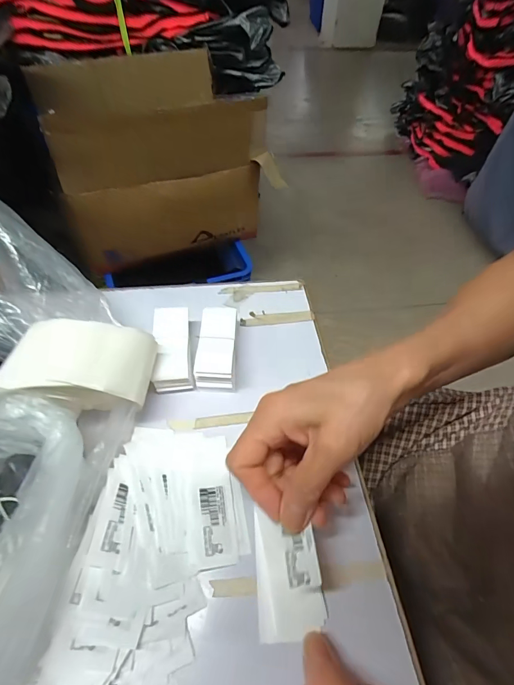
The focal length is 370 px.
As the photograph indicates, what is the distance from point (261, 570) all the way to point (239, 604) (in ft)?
0.08

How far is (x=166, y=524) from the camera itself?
247 millimetres

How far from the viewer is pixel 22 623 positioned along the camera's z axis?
0.17 metres

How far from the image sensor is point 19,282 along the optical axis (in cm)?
32.0

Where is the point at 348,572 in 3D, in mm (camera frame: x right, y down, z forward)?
(61, 154, 250)

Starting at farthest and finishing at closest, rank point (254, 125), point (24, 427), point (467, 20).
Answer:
point (467, 20), point (254, 125), point (24, 427)

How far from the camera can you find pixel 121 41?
108.4 centimetres

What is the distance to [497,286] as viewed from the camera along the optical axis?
290 millimetres

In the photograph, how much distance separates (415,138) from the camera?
217.3 cm

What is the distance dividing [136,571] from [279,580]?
0.292 feet

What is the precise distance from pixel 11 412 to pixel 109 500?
3.38 inches

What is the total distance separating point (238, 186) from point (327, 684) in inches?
40.44

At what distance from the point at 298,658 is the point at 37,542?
16.4cm

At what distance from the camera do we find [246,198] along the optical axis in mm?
1060

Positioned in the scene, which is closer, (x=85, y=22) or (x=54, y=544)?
(x=54, y=544)

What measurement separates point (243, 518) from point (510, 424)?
238 mm

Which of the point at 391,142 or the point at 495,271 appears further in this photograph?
the point at 391,142

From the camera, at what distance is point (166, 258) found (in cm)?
106.2

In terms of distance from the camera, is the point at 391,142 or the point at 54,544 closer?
the point at 54,544

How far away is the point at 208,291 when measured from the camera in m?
0.40

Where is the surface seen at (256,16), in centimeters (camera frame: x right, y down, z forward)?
(-0.1, -97.7, 111.7)

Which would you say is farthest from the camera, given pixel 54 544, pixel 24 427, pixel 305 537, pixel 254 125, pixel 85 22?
pixel 85 22

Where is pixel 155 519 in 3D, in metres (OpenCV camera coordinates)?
(-0.067, 0.117, 0.247)
